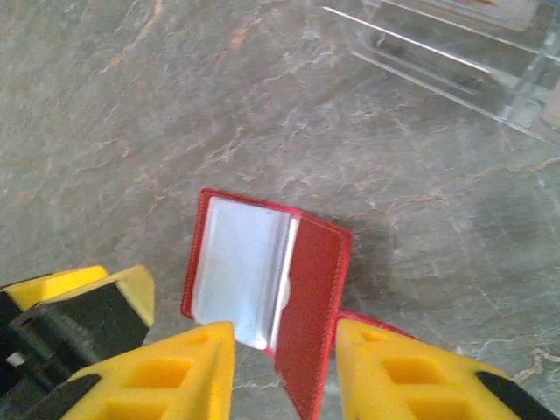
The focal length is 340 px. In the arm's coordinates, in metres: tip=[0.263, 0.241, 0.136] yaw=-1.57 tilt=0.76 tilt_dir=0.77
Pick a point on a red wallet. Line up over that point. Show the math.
Red wallet: pixel (269, 262)
Going straight down, the gripper lands at: (402, 279)
Gap right in the picture ≈ -0.086 m
Gap up in the picture ≈ 0.007 m
Picture right, in the arm's axes = (cos(yaw), sin(yaw)) = (cos(-1.57), sin(-1.57)) = (0.001, -1.000)
Picture up, in the arm's axes = (-sin(yaw), cos(yaw)) = (1.000, 0.001)
Move = gap right × picture right + gap up × picture up = -0.086 × (0.001, -1.000) + 0.007 × (1.000, 0.001) = (0.007, 0.086) m
New position = tip + move = (0.263, 0.241) + (0.007, 0.086) = (0.270, 0.327) m
Distance to move = √(0.007² + 0.086²) = 0.086 m
Lined up to begin with (within 0.02 m)? 0.086 ≥ 0.02, so no
